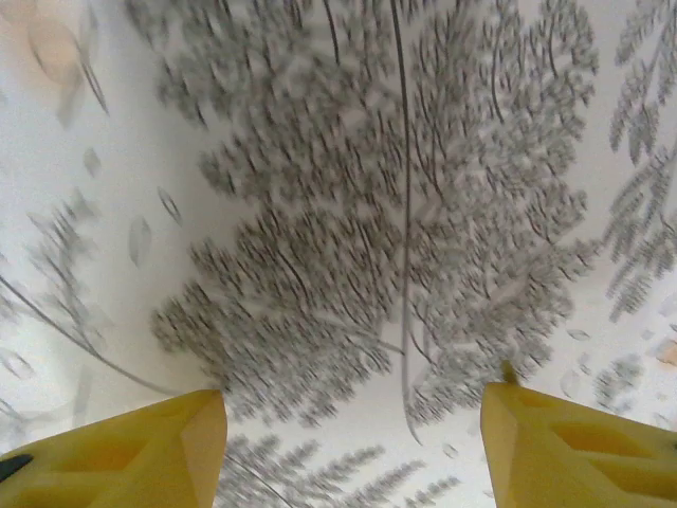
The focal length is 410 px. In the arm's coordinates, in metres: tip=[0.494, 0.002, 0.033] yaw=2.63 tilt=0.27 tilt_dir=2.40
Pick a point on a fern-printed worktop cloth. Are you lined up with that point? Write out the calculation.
Fern-printed worktop cloth: at (315, 211)
Spot straight below the gripper: (335, 365)
Offset right in the picture ≈ -0.003 m
Offset up in the picture ≈ 0.042 m
Picture right, in the arm's axes = (cos(yaw), sin(yaw)) = (cos(2.63), sin(2.63)) = (-0.872, 0.490)
Picture up, in the arm's axes = (-sin(yaw), cos(yaw)) = (-0.490, -0.872)
Move = offset right × picture right + offset up × picture up = -0.003 × (-0.872, 0.490) + 0.042 × (-0.490, -0.872) = (-0.018, -0.038) m
Goal = tip + move = (0.494, 0.002) + (-0.018, -0.038) = (0.476, -0.036) m
Length of the move = √((-0.018)² + (-0.038)²) = 0.042 m
Lined up (within 0.02 m)? 0.042 ≥ 0.02, so no
